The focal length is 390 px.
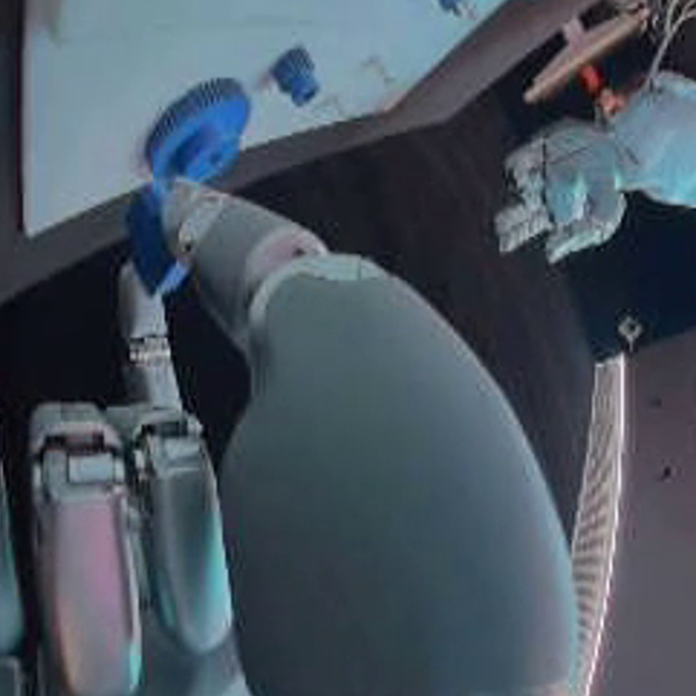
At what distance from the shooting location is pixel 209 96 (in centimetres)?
16.2

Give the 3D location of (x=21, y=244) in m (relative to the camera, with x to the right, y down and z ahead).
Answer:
(-0.174, -0.049, 0.157)

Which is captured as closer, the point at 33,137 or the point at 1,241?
the point at 33,137

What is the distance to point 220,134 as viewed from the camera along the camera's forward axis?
182 millimetres

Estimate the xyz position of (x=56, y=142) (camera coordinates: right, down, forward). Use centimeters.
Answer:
(-11.2, -7.0, 11.7)

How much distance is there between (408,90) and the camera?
0.413 m

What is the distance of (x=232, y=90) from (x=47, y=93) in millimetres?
95

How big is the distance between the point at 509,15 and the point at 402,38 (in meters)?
0.206

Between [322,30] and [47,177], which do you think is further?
[322,30]

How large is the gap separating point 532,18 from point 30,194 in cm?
58.3

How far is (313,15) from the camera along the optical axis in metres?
0.159

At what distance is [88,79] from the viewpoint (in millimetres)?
104

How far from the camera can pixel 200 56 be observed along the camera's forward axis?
0.142 metres

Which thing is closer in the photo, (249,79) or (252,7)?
(252,7)

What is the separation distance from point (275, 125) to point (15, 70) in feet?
0.653

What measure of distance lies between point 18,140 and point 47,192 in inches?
1.32

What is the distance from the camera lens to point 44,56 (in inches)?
3.22

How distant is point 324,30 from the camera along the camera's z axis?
19.1cm

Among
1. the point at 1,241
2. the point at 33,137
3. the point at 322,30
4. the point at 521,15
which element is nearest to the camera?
the point at 33,137

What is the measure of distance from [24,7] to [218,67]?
98mm

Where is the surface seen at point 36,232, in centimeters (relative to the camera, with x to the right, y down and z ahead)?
(-16.5, -5.4, 16.0)

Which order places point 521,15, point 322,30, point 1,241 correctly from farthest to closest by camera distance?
point 521,15
point 322,30
point 1,241

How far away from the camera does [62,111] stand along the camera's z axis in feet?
0.350
